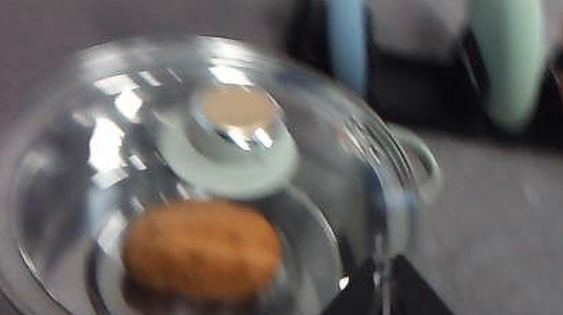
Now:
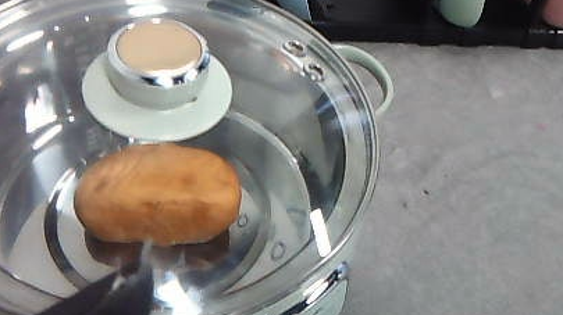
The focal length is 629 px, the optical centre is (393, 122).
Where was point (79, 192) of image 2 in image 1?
[130, 235]
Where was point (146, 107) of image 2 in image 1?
[214, 161]
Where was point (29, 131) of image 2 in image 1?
[92, 170]
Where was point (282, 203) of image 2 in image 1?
[312, 276]
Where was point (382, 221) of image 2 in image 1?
hidden
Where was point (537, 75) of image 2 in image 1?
out of view
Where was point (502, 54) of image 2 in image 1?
[539, 158]
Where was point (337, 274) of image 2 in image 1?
out of view
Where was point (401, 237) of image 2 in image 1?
out of view
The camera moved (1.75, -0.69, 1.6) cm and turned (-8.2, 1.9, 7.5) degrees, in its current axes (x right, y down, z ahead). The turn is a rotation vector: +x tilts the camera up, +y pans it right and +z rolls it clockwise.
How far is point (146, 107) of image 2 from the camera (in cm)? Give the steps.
Match in image 1: (214, 161)
Lens distortion: small
With the camera's turn undone = (214, 161) rotated by (8.2, -1.9, -7.5) degrees = (192, 96)
Parallax in x = 192 - 146 = 46 px
Pixels from centre = 192 - 393 = -201 px
Depth = (focal length · move right - pixels from centre · move ahead) / parallax = (629 · 1.75 - (-201) · 1.6) / 46 = (1100.75 - (-321.6)) / 46 = 1422.35 / 46 = 30.9 cm
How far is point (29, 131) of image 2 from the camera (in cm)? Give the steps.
Match in image 1: (92, 170)
Lens distortion: small
With the camera's turn undone = (92, 170) rotated by (8.2, -1.9, -7.5) degrees = (71, 121)
Parallax in x = 71 - 29 = 42 px
Pixels from centre = 71 - 393 = -322 px
Depth = (focal length · move right - pixels from centre · move ahead) / parallax = (629 · 1.75 - (-322) · 1.6) / 42 = (1100.75 - (-515.2)) / 42 = 1615.95 / 42 = 38.5 cm
